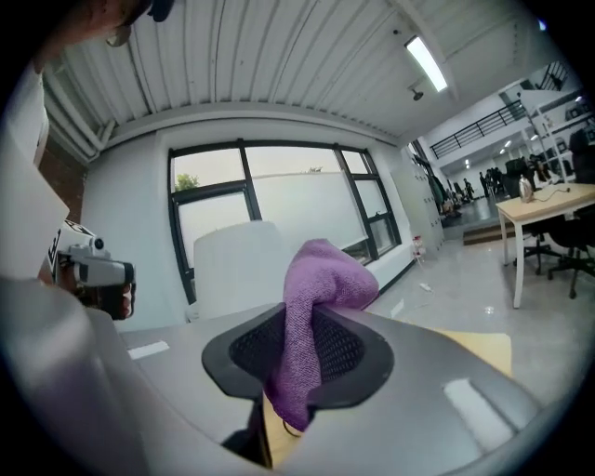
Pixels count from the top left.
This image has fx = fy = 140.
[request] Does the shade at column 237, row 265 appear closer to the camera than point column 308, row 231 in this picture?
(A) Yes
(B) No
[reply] A
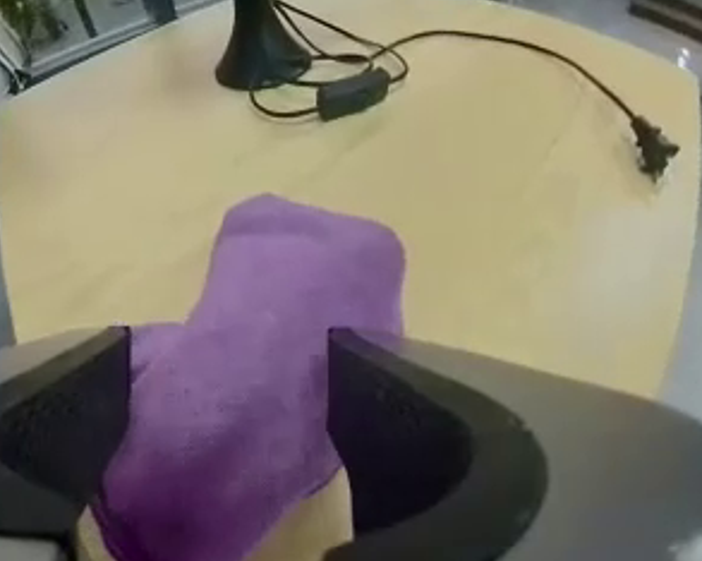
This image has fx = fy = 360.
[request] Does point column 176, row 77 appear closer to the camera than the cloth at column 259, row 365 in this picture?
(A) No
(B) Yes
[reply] A
